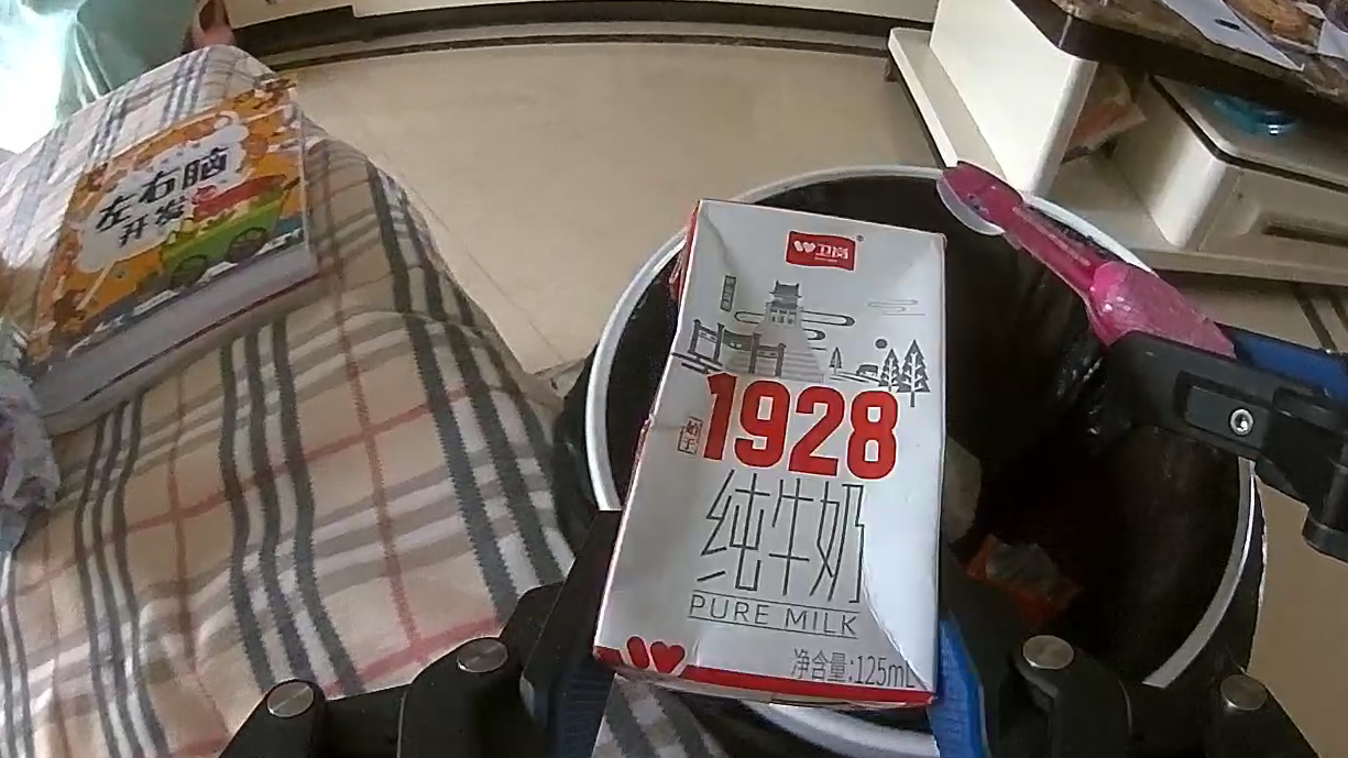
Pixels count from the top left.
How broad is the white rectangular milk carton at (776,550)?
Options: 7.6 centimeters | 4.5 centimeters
4.5 centimeters
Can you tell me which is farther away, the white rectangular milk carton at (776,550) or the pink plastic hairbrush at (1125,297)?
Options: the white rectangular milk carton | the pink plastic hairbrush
the pink plastic hairbrush
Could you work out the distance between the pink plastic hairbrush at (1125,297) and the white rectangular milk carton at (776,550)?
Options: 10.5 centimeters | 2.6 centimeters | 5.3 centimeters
10.5 centimeters
